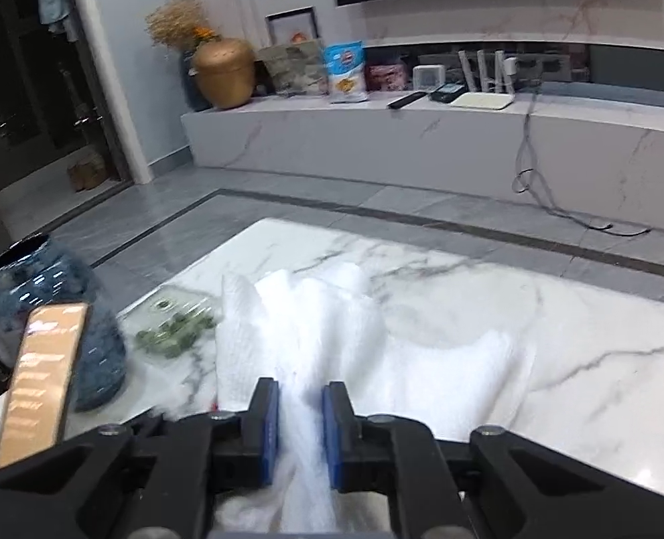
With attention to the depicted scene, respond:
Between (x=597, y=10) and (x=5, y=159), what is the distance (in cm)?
302.5

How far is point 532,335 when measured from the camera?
47.2cm

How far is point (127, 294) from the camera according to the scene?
1.650 m

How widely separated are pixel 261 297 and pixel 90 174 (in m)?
3.068

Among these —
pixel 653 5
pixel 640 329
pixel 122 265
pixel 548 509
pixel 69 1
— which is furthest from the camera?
pixel 69 1

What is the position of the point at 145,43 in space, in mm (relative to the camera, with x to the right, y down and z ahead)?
(-1019, -1260, 2457)

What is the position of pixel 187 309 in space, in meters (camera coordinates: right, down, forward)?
(-0.171, 0.047, 0.579)

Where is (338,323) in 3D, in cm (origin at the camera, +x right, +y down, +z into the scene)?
(0.2, 1.7, 15.4)

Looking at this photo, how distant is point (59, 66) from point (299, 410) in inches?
125.02

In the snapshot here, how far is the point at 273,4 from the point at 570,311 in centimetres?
213.1

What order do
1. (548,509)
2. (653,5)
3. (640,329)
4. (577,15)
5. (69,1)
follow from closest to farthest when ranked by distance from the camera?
(548,509) < (640,329) < (653,5) < (577,15) < (69,1)

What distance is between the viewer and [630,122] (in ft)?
4.018

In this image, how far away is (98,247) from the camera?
6.741ft

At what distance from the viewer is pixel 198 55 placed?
2260mm

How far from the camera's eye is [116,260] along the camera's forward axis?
1.910 metres

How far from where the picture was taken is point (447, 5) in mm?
1628

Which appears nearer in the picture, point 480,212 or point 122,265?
point 480,212

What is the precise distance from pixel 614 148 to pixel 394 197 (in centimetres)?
82.2

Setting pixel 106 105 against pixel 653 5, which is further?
pixel 106 105

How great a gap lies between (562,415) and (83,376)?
46.2 centimetres

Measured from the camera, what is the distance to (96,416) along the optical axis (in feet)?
1.594

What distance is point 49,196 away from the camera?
272.3 cm

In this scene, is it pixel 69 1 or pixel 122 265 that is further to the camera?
pixel 69 1
